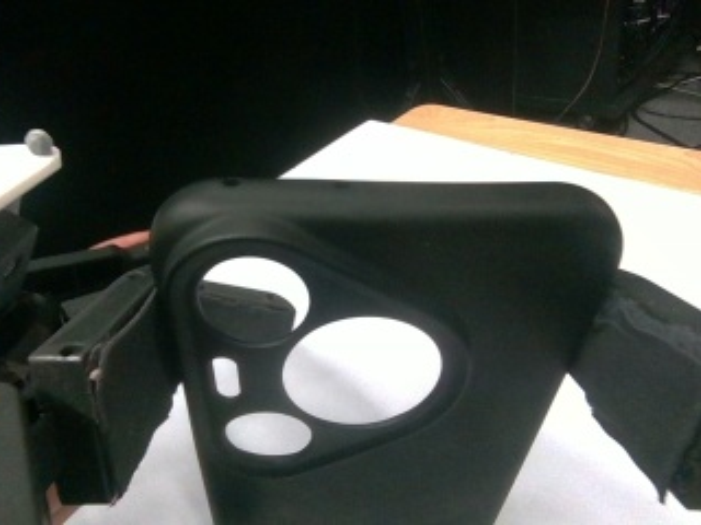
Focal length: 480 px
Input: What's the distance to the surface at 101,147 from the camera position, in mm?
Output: 907mm from the camera.
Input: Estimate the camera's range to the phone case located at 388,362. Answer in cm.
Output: About 31.2cm.
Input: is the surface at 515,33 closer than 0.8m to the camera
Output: No
